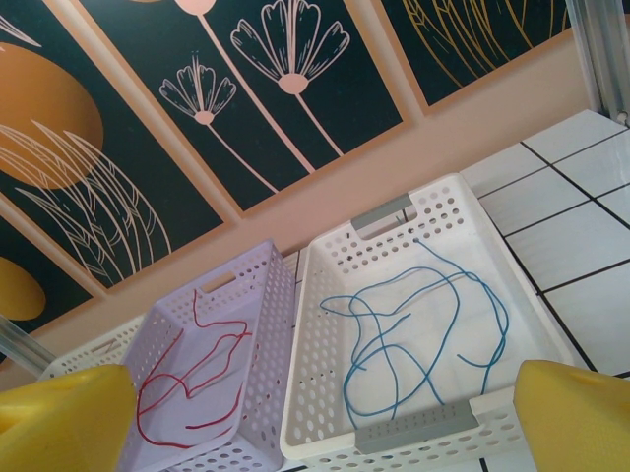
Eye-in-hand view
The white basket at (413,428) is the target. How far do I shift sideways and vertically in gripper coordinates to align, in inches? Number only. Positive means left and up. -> -2.4, -5.7
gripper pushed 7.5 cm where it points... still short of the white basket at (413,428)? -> yep
